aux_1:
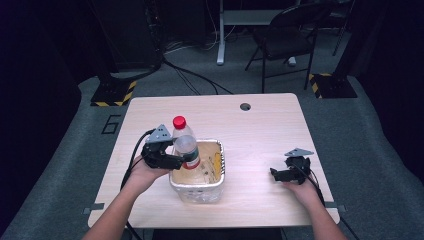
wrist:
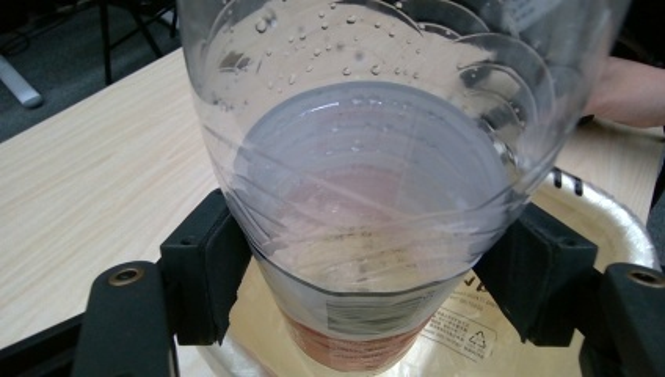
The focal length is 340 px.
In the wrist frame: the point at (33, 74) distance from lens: 1511 mm
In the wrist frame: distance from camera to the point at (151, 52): 1548 mm
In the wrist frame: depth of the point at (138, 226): 317 mm
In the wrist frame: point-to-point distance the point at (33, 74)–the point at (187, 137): 1682 mm
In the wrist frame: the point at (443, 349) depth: 248 mm
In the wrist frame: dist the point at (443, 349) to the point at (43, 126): 490 mm
